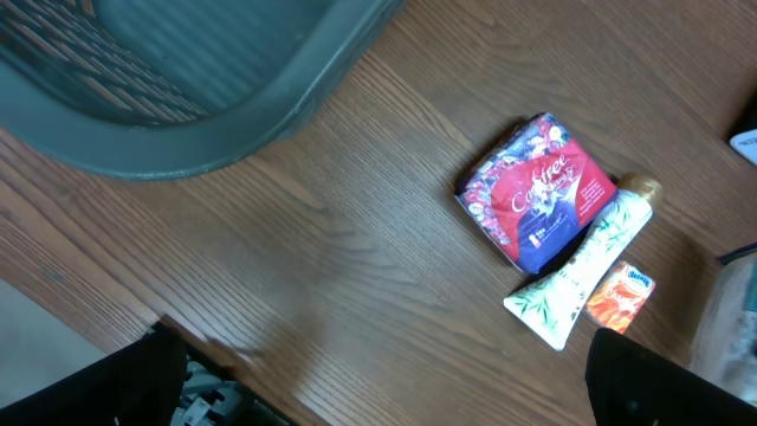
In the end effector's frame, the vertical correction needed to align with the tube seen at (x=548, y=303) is 192 mm down.
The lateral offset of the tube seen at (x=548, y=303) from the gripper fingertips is 178 mm right.
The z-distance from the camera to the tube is 407 mm.
